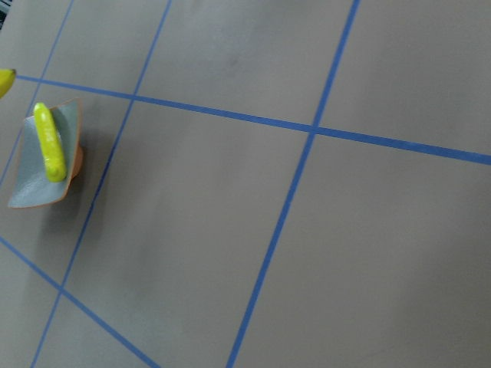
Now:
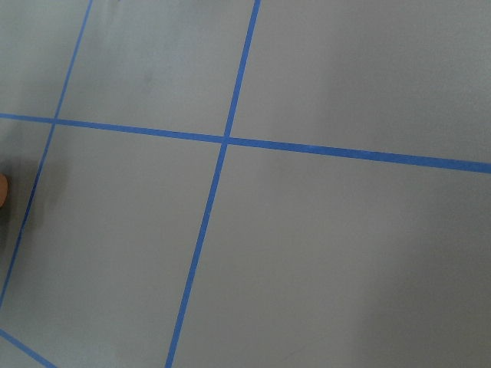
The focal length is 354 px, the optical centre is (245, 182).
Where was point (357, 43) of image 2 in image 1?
[474, 38]
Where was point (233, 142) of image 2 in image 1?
[321, 133]
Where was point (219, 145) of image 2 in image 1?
[306, 134]
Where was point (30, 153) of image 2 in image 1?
[107, 127]
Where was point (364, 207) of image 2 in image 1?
[470, 213]
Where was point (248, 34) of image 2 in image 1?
[346, 21]
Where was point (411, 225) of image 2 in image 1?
out of view
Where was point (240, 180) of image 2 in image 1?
[327, 172]
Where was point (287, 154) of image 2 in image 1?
[383, 150]
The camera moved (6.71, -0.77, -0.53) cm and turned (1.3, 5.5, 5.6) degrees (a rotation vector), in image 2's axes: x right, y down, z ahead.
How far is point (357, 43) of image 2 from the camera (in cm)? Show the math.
Same point in image 1: (474, 38)
Lens distortion: small
With the camera's turn undone = (474, 38) rotated by (-1.3, -5.5, -5.6) degrees = (413, 36)
Parallax in x = 413 − 357 = 56 px
Pixels from centre = 413 − 245 = 168 px
Depth = (focal length × move right − pixels from centre × move ahead) ÷ parallax = (354 × 6.71 − 168 × (-0.53)) ÷ 56 = (2375.34 − (-89.04)) ÷ 56 = 2464.38 ÷ 56 = 44.0 cm
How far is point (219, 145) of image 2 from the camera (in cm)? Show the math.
Same point in image 1: (306, 134)
Lens distortion: small
With the camera's turn undone = (306, 134) rotated by (-1.3, -5.5, -5.6) degrees = (267, 139)
Parallax in x = 267 − 219 = 48 px
Pixels from centre = 267 − 245 = 22 px
Depth = (focal length × move right − pixels from centre × move ahead) ÷ parallax = (354 × 6.71 − 22 × (-0.53)) ÷ 48 = (2375.34 − (-11.66)) ÷ 48 = 2387 ÷ 48 = 49.7 cm
